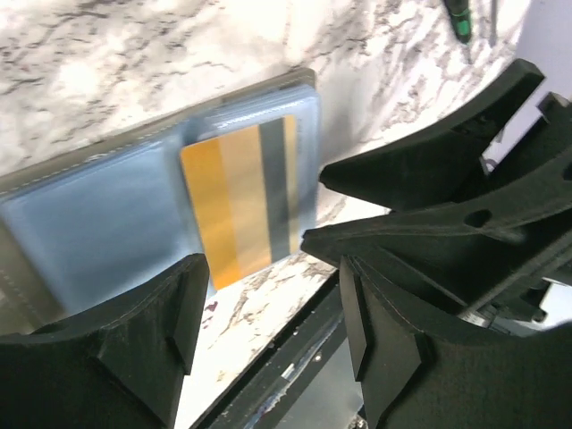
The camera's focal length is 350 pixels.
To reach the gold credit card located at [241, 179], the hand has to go left.
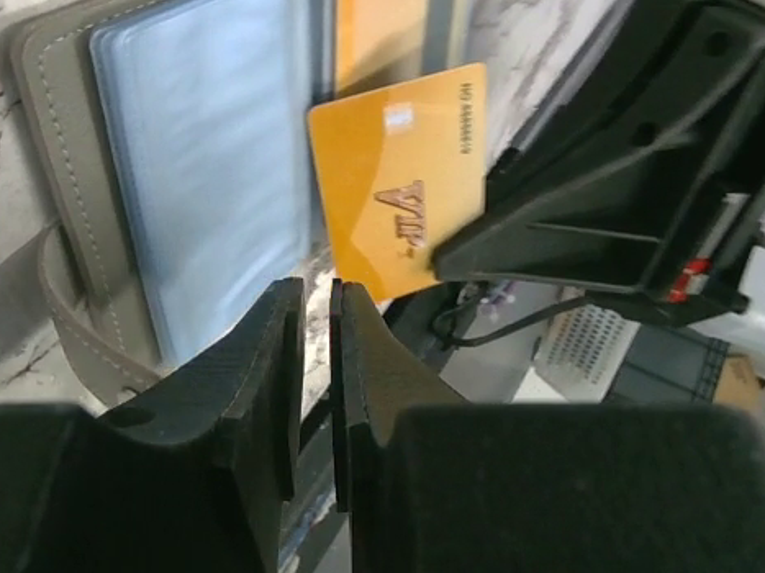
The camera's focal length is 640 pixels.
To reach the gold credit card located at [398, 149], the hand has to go right.
